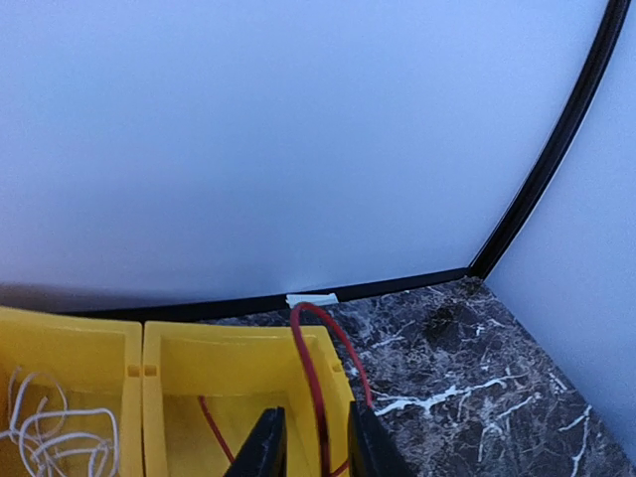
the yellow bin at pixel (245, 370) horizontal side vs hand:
left
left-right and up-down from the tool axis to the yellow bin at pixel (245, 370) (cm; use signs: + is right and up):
[-4.6, -8.2]
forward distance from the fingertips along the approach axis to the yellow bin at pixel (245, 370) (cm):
10.0
